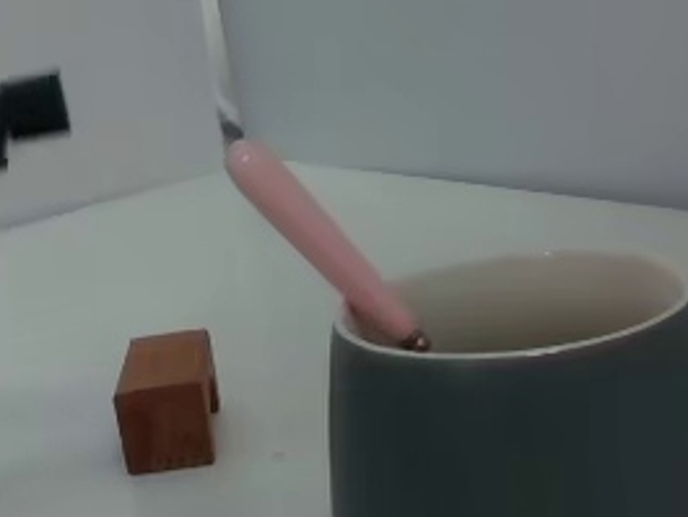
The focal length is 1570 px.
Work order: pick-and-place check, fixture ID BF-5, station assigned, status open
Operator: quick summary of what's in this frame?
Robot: A dark mug with a pale interior sits on a white surface, with a pink-handled utensil leaning over its rim and a small brown wooden block nearby.
Operator: Is the distance from the camera to point column 663, row 471 smaller than the distance from the camera to point column 647, row 211? True or false?
Robot: true
Operator: Which is nearer to us in this shot, point column 224, row 305 or point column 247, row 487?
Robot: point column 247, row 487
Operator: How far is point column 486, row 468 from me, looking through this camera?
Robot: approximately 32.3 cm
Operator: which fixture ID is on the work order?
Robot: The fixture ID is BF-5.
Operator: depth from camera for the point at column 302, row 229
Robot: approximately 35.6 cm
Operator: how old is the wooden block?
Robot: Can't tell its age from a photo.
